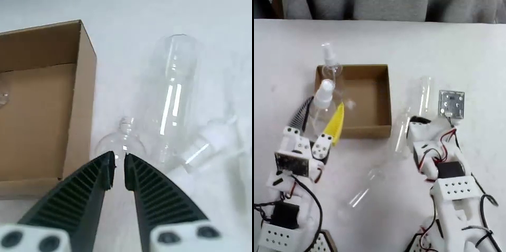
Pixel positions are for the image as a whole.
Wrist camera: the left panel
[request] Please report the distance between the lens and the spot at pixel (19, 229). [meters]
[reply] 0.075
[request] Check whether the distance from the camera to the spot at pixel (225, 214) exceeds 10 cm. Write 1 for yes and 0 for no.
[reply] 1
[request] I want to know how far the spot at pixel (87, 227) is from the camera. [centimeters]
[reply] 9.3
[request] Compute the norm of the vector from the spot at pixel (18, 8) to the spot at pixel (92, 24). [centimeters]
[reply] 13.6
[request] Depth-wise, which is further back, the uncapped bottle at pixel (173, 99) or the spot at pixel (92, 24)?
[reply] spot at pixel (92, 24)
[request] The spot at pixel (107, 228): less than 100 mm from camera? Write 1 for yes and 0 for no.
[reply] 0
